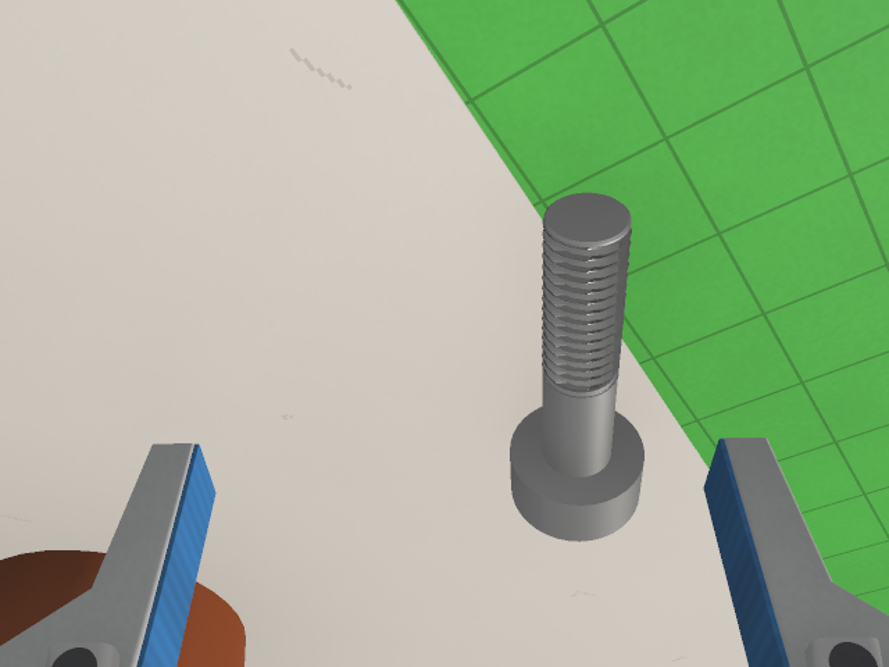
Along the gripper's pointing direction, would point (502, 530) lie beyond a 40 millimetres advance? Format: JSON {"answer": false}
Does the ray from the fingers go within 36 millimetres of the bolt @ (579, 380)? Format: JSON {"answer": true}
Is the pointing axis of your fingers within 40 millimetres of point (450, 228)? Format: JSON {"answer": true}
